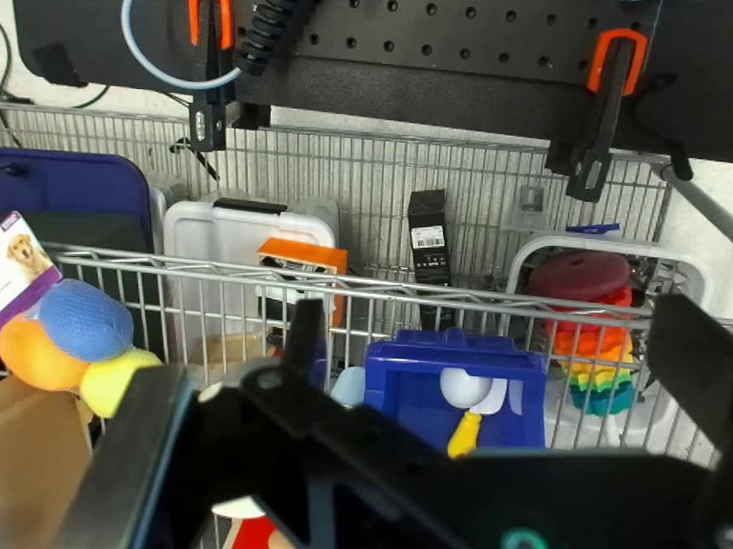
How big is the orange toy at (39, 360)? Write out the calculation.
True size ≈ 8.2 cm
Endpoints: (2, 329), (72, 387)
Size in the image = sqrt((72 - 2)^2 + (387 - 329)^2) = 91 px
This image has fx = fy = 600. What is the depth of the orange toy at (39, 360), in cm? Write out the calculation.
Distance from the camera = focal length * true size / size in the image = 600 * 8.2 / 91 = 54.1 cm
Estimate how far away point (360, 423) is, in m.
0.09
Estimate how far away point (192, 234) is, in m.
0.98
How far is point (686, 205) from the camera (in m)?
1.04
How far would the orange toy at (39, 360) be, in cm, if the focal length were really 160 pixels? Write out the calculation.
Distance from the camera = focal length * true size / size in the image = 160 * 8.2 / 91 = 14.4 cm
